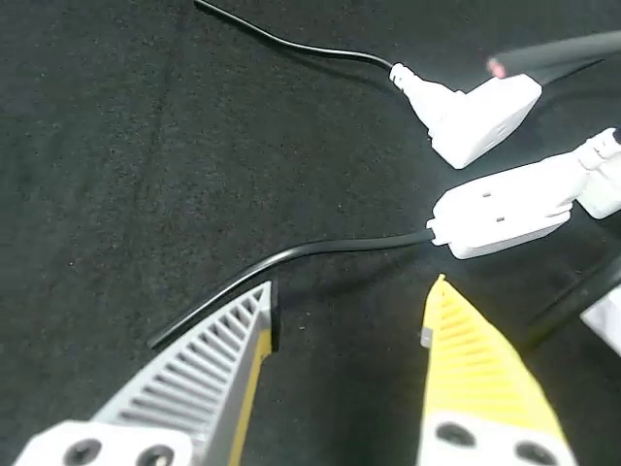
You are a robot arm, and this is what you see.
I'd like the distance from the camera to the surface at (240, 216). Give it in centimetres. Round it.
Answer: About 20 cm.
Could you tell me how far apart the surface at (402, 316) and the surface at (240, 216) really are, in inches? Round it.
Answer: About 3 in.
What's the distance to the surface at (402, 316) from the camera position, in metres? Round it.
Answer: About 0.18 m.
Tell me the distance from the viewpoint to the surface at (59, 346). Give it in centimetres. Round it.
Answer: About 17 cm.
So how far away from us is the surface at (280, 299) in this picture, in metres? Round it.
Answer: About 0.19 m.
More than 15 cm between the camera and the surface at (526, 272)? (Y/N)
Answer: Y.
